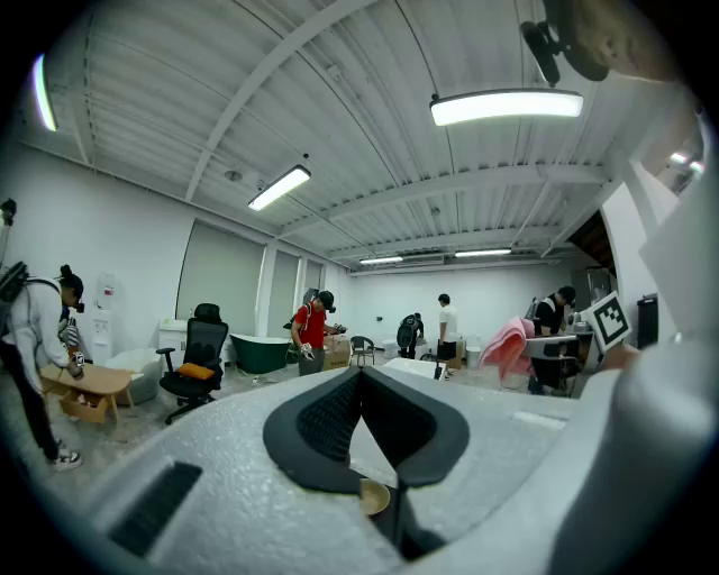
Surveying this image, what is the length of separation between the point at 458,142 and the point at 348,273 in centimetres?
464.4

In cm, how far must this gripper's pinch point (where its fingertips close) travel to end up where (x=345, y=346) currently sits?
334.4

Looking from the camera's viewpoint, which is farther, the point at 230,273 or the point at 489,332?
the point at 489,332

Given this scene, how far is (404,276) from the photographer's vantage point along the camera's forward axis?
5075 millimetres

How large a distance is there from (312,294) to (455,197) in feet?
13.267

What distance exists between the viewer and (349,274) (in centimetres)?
549.4

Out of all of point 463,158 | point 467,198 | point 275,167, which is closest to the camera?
point 463,158

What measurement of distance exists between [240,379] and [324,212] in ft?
10.022

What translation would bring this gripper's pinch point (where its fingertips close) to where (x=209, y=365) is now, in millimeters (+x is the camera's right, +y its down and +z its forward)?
(-1406, 735, 1067)

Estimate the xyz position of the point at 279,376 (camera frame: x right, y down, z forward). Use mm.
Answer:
(-1378, 1642, 2527)

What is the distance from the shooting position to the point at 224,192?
2.115 m

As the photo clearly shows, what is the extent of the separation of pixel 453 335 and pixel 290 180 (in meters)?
3.721

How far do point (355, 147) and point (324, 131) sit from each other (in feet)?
1.197

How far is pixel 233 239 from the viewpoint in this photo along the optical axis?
2848 mm

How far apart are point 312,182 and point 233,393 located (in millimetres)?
3024

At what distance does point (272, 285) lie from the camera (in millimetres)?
3569

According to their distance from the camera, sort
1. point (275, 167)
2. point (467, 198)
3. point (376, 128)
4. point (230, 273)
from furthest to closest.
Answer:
point (230, 273) > point (467, 198) > point (275, 167) > point (376, 128)

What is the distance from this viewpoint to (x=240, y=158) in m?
1.532

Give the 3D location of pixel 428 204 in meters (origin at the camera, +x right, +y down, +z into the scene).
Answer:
(1.073, -1.191, 2.410)

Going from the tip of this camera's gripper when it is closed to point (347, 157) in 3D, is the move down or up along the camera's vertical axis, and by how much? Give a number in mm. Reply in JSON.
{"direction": "up", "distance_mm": 1447}

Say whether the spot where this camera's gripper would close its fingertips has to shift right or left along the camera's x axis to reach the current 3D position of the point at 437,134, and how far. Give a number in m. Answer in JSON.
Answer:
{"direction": "right", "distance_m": 0.742}

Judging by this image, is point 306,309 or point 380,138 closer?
point 380,138

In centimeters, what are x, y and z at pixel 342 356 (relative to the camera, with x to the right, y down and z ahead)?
(-34.0, 146.4, 312.0)

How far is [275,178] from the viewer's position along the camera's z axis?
193.9 centimetres

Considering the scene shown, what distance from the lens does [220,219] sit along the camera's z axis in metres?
2.559

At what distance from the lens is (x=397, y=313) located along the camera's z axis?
16.465 feet

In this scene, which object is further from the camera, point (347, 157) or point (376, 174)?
point (376, 174)
